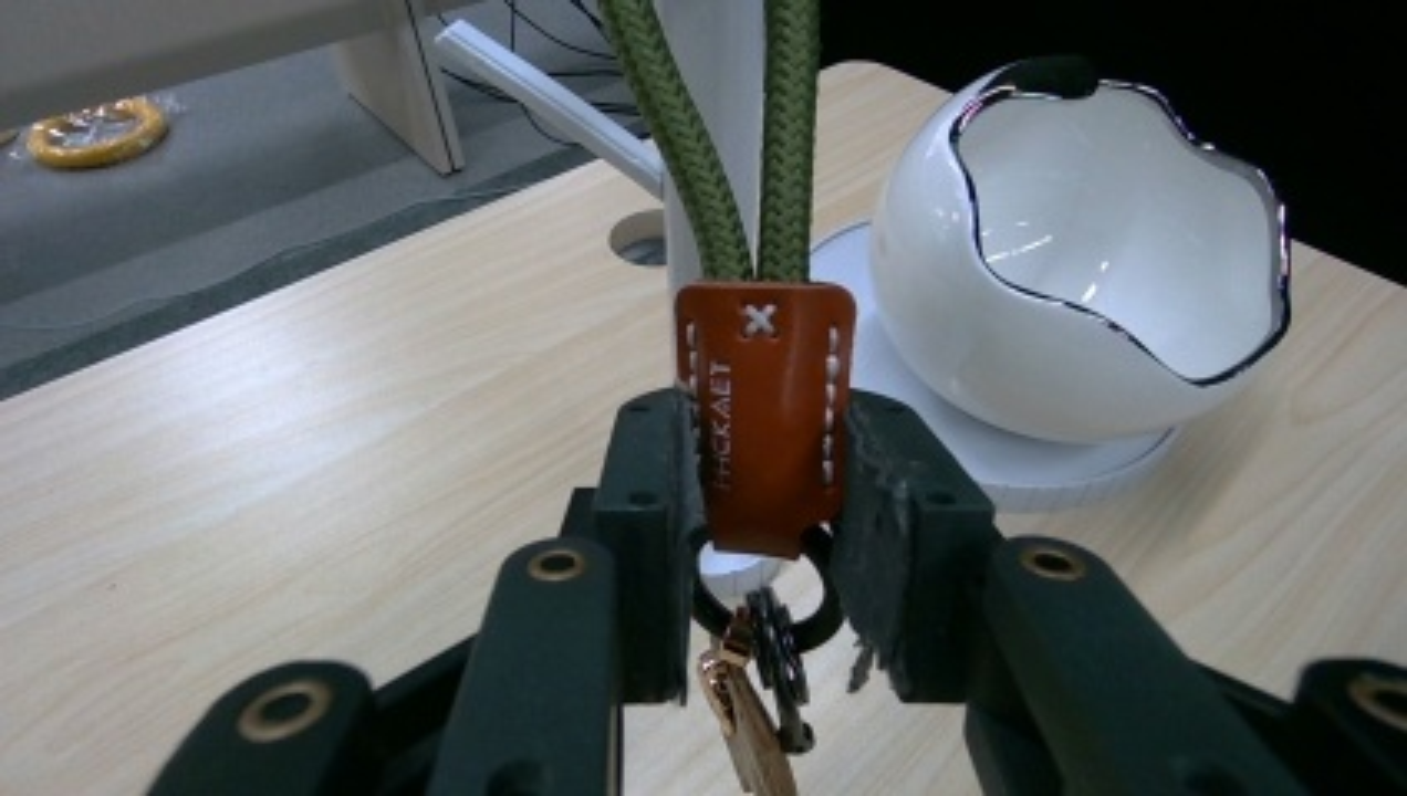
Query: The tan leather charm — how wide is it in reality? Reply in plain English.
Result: About 1.9 cm, judging by the image.
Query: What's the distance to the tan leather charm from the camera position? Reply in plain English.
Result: About 8.8 cm from the camera.
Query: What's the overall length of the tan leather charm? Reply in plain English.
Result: It's 3.5 cm long.
